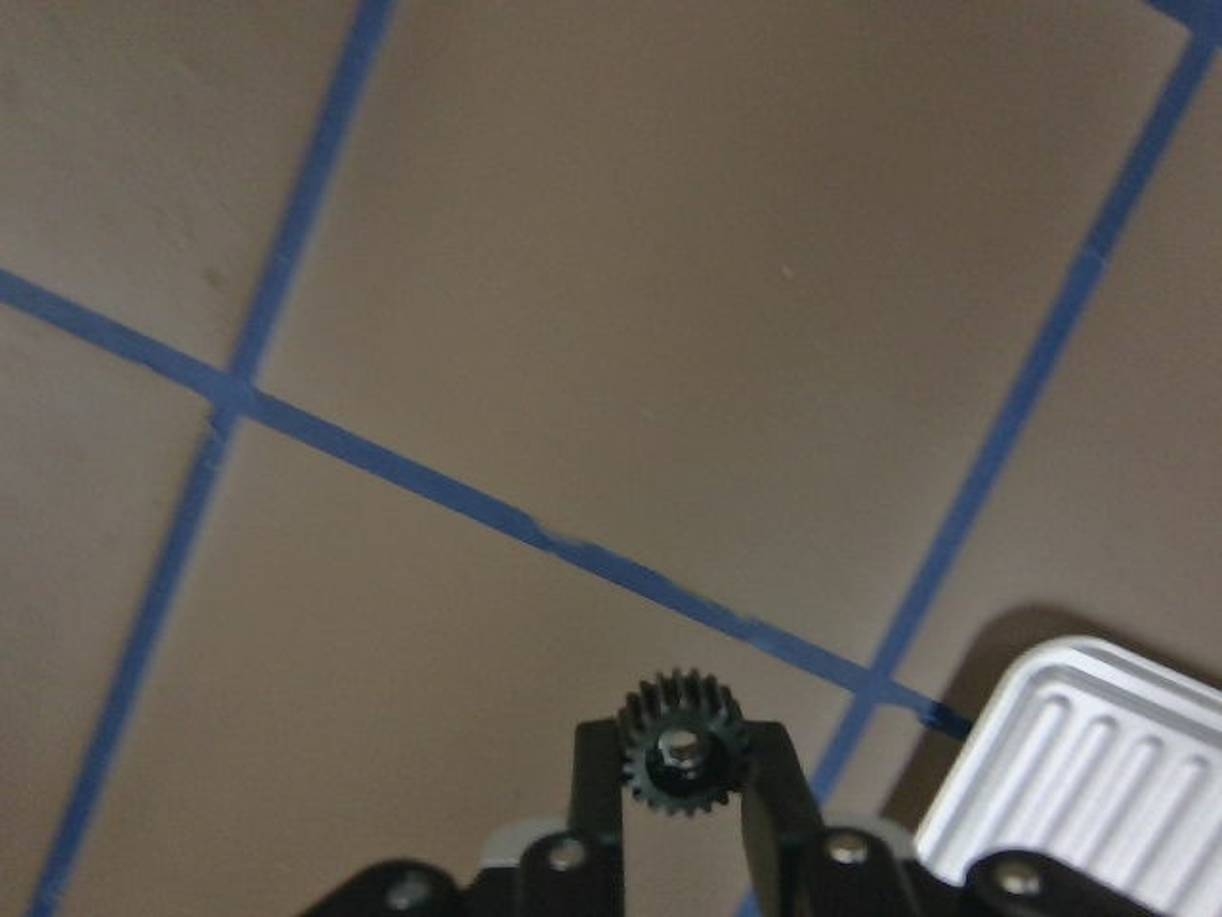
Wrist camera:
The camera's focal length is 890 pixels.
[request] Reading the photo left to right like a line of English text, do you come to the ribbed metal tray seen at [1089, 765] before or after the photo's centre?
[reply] After
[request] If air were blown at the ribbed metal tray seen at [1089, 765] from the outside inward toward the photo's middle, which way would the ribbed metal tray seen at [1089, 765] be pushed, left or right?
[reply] Left
